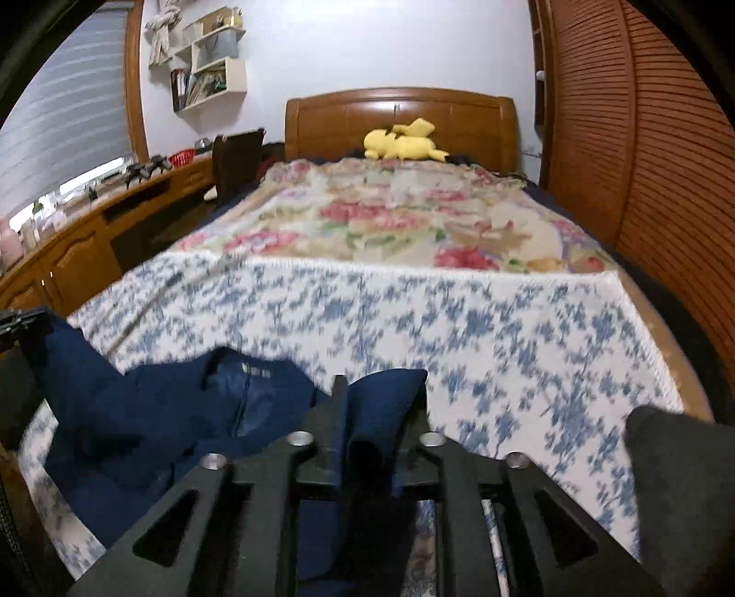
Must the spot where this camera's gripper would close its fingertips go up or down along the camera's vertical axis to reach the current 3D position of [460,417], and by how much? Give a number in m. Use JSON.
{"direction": "down", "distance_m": 0.049}

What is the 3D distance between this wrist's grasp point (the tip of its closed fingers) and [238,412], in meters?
0.157

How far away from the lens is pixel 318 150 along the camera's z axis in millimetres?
1474

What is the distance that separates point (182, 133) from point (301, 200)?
157.5 cm

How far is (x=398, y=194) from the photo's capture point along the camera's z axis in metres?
0.929

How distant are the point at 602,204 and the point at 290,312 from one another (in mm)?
979

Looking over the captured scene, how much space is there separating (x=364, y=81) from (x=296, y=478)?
1871mm

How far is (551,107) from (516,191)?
0.583 meters

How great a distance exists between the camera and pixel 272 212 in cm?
79.3

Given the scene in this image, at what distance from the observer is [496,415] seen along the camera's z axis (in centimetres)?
22.5

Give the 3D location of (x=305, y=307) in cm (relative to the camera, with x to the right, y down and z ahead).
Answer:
(-8.2, -1.4, 37.9)

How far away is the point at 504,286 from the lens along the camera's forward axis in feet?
1.282

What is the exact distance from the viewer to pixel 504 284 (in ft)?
1.299

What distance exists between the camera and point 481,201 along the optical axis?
813 mm

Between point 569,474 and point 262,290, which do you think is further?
point 262,290

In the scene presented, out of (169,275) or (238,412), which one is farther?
(169,275)

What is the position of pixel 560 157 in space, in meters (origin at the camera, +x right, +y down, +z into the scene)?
(0.841, -0.698, 0.893)

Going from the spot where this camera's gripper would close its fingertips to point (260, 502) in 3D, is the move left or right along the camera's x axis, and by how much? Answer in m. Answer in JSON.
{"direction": "left", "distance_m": 0.025}

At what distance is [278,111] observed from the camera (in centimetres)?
145.3

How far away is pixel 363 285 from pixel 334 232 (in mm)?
262

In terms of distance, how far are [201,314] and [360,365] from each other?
0.863ft

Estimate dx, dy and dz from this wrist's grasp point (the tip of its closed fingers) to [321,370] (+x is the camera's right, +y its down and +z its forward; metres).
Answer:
(-0.047, 0.017, 0.156)

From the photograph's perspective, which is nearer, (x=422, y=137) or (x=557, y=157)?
(x=557, y=157)

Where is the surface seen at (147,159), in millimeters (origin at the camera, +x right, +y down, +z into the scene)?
(-1398, -1004, 1206)

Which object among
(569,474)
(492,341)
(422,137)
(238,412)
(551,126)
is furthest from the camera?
(422,137)

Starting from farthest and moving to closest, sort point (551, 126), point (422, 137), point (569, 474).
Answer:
point (422, 137), point (551, 126), point (569, 474)

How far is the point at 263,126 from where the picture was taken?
152.5 centimetres
